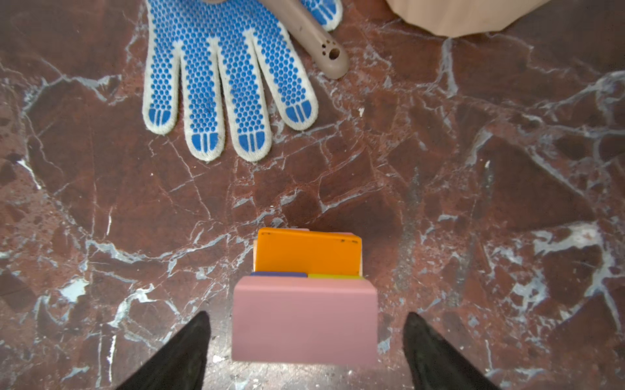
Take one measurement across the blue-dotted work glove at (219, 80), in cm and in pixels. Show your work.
True span ~ 12.3 cm
Opposite edges: (144, 80), (309, 80)
Span in the image = 309 - 144 = 165 px
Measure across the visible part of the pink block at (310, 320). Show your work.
True span ~ 6.1 cm
Opposite edges: (232, 318), (376, 322)
Span in the image = sqrt((376 - 232)**2 + (322 - 318)**2) = 144 px
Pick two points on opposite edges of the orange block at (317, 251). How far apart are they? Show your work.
True span ~ 5.8 cm
Opposite edges: (256, 249), (361, 254)
Span in the image = sqrt((361 - 256)**2 + (254 - 249)**2) = 105 px
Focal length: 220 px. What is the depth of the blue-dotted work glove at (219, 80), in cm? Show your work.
Depth = focal length * true span / span in the image = 220 * 12.3 / 165 = 16.4 cm
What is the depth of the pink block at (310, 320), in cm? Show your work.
Depth = focal length * true span / span in the image = 220 * 6.1 / 144 = 9.3 cm
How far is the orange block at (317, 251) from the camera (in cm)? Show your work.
Depth = focal length * true span / span in the image = 220 * 5.8 / 105 = 12.2 cm
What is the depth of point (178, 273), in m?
0.167
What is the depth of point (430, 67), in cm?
17.0
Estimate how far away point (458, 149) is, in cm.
16.8
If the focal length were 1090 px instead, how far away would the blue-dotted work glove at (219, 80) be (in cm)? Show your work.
Depth = focal length * true span / span in the image = 1090 * 12.3 / 165 = 81.3 cm
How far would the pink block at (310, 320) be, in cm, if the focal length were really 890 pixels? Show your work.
Depth = focal length * true span / span in the image = 890 * 6.1 / 144 = 37.7 cm
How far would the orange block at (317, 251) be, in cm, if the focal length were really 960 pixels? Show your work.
Depth = focal length * true span / span in the image = 960 * 5.8 / 105 = 53.0 cm
